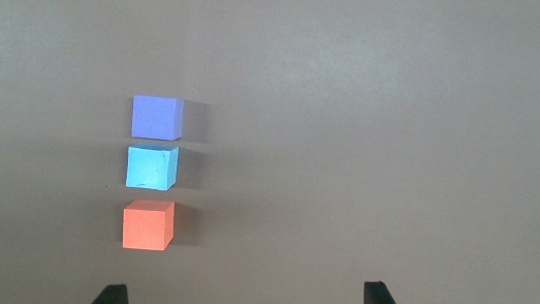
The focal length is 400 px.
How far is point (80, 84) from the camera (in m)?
0.622
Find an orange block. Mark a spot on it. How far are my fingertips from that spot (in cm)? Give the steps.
Where the fingertips would meet: at (246, 290), depth ≈ 16.4 cm
Orange block: at (148, 217), depth ≈ 59.0 cm
Forward = object depth - fingertip depth = 59.0 - 16.4 = 42.6 cm
Right of the fingertips ≈ -17.4 cm
Down from the fingertips ≈ 4.8 cm
Distance = √(forward² + right² + down²) = √(42.6² + (-17.4)² + 4.8²) = 46.3 cm
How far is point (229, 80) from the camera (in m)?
0.623
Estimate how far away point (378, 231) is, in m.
0.654
